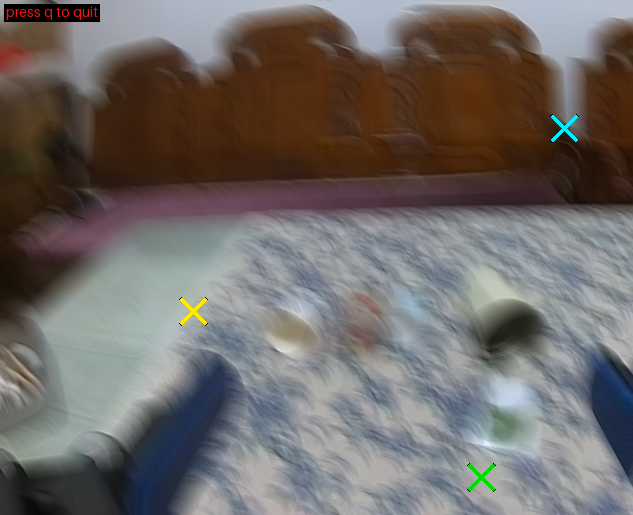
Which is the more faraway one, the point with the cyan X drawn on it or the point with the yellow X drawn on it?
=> My answer is the point with the cyan X drawn on it.
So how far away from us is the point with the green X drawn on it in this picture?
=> I'd estimate 37.4 centimeters.
